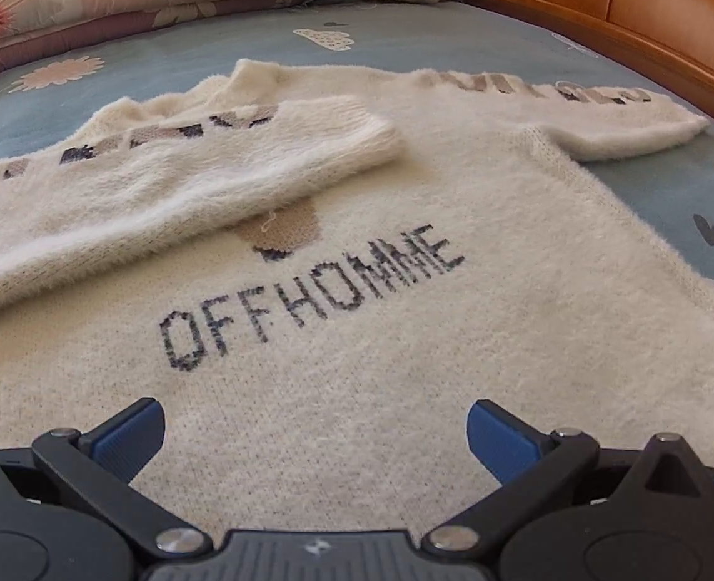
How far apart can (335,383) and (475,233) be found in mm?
123

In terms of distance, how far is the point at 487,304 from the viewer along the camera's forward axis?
213 millimetres

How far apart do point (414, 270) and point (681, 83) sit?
28.33 inches

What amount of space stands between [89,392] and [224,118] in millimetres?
235

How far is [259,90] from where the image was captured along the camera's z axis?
370 mm

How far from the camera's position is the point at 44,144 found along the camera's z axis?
0.339m

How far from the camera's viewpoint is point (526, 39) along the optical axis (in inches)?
27.24

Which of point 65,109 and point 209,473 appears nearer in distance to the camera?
point 209,473

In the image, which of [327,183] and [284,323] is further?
[327,183]

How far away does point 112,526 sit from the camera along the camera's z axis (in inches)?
2.35

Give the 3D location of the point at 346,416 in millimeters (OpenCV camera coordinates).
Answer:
(-3, 46, 167)

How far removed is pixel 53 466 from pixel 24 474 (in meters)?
0.011

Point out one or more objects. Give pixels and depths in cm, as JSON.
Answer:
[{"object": "fluffy cream knitted sweater", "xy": [385, 322], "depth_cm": 20.3}]

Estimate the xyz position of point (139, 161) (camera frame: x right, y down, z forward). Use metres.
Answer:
(-0.144, -0.087, 0.278)

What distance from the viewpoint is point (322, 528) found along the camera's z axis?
0.135 meters

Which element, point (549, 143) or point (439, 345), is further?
point (549, 143)

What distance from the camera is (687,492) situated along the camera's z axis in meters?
0.069

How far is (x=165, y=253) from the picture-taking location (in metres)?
0.227
